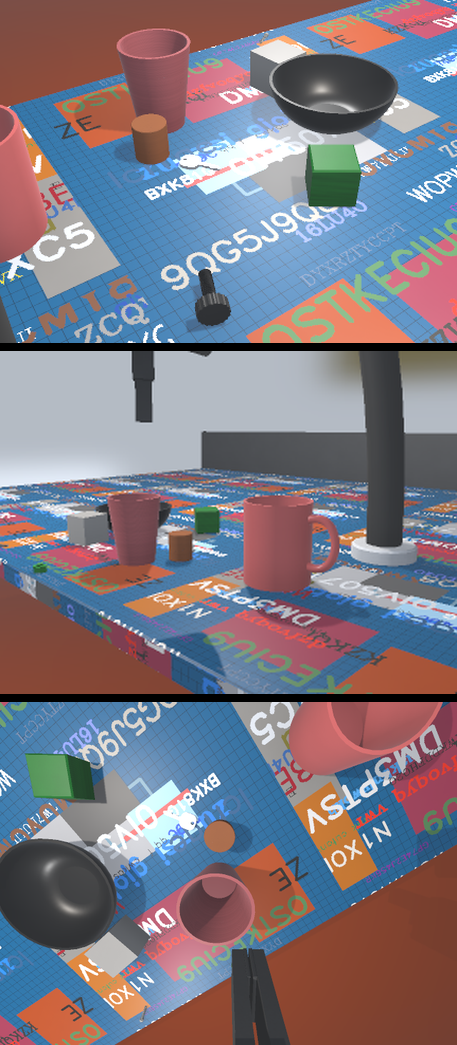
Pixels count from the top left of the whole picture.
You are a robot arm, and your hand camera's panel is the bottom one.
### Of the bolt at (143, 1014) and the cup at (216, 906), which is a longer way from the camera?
The bolt lies farther out.

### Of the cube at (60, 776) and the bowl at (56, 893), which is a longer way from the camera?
The bowl lies farther out.

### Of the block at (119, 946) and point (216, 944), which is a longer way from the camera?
The block at (119, 946) lies farther out.

